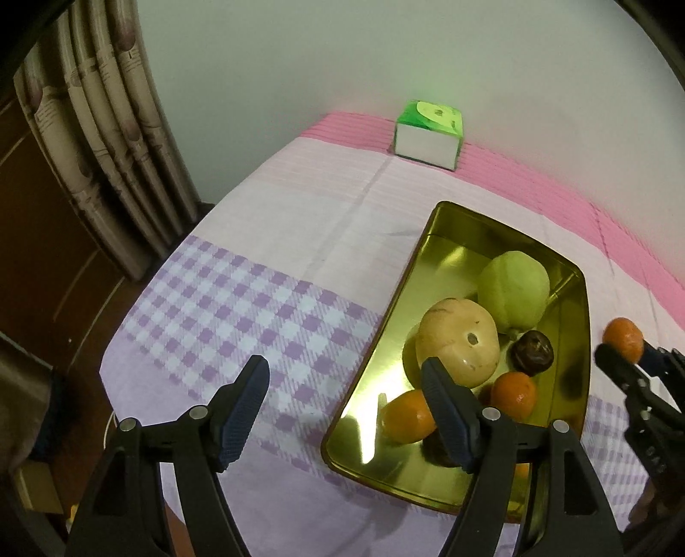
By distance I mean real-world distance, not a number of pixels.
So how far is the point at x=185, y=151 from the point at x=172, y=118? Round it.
14 centimeters
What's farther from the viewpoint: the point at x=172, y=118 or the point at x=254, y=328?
the point at x=172, y=118
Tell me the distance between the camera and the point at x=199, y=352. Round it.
20 centimeters
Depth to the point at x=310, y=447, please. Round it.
16 centimeters
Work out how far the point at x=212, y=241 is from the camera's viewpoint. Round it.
26 centimeters
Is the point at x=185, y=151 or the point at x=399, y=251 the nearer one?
the point at x=399, y=251
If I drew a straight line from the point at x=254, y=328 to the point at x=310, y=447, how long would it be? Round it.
11 centimeters
